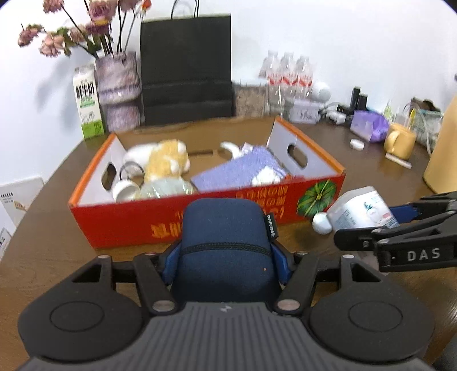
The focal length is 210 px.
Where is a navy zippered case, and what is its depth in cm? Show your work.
Location: (225, 237)
Edges: (180, 250), (272, 252)
Apparent size = sqrt((272 - 180)**2 + (252 - 250)**2) = 92 px
Actual size ~ 5.5 cm
Depth = focal length * actual size / apparent size = 210 * 5.5 / 92 = 12.6 cm
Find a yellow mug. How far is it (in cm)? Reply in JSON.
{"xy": [400, 139], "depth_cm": 43.6}
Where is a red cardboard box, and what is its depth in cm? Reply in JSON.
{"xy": [128, 223], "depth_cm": 20.8}
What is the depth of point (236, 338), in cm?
4.6
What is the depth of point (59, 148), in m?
0.64
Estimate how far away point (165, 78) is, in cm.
51.8
